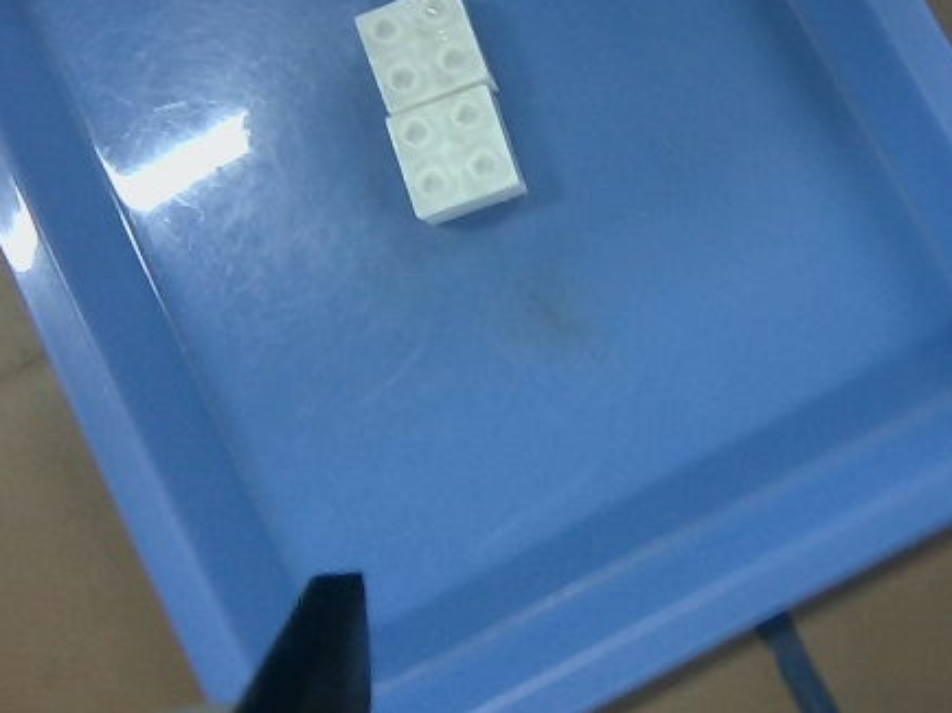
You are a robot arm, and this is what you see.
- To grab the block at [457, 163], do I steer left or right?
= left
- Would moving the gripper 32 centimetres in its pointing direction leave it still before the block at [457, 163]? Reply YES or NO.
= NO
- In this wrist-cam shot, is the blue tray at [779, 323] on the left or the right side of the fingers?
= right
